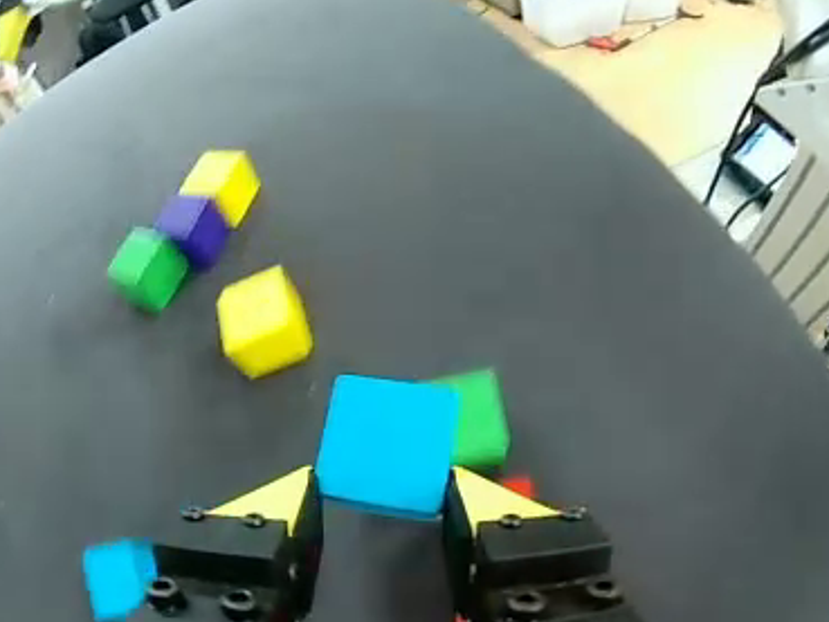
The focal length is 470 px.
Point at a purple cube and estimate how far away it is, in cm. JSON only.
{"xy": [192, 218], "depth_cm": 24.3}
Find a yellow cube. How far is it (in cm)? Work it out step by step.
Position in the image: (266, 340)
Edge pixels: (243, 278), (278, 366)
Size in pixels = sqrt((278 - 243)^2 + (366 - 278)^2) = 95 px
Real size ≈ 4.4 cm
Depth = focal length * real size / size in pixels = 470 * 4.4 / 95 = 21.8 cm
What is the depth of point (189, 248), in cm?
24.6
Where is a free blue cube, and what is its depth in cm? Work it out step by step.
Position in the image: (387, 441)
Edge pixels: (325, 435), (451, 455)
Size in pixels = sqrt((451 - 325)^2 + (455 - 435)^2) = 128 px
Real size ≈ 3.3 cm
Depth = focal length * real size / size in pixels = 470 * 3.3 / 128 = 12.1 cm
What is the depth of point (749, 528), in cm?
14.0
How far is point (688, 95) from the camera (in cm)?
132.6
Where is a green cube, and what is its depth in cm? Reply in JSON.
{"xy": [147, 268], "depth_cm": 23.4}
